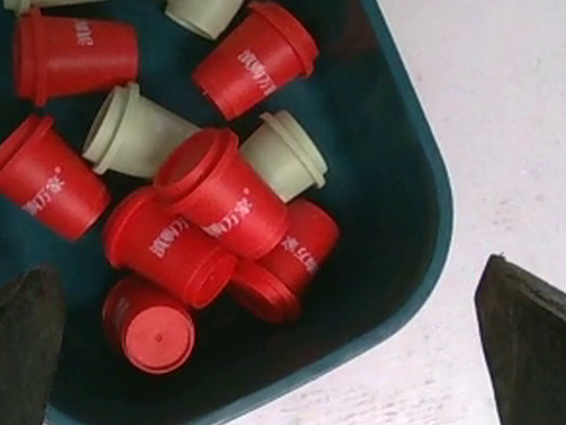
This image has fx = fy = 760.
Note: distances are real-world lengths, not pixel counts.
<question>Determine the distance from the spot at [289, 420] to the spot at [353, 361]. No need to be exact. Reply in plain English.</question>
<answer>My estimate is 37 mm.</answer>
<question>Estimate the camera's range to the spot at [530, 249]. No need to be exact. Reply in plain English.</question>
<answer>Approximately 353 mm.</answer>
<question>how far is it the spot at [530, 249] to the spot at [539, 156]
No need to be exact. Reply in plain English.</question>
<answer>Roughly 42 mm.</answer>
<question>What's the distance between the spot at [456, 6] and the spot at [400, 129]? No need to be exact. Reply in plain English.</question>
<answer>Roughly 96 mm in a straight line.</answer>
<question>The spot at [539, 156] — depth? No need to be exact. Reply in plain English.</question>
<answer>Estimated at 353 mm.</answer>
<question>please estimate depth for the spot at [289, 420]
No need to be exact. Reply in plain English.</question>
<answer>Estimated at 324 mm.</answer>
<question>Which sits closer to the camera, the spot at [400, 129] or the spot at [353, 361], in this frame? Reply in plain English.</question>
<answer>I'd say the spot at [400, 129].</answer>
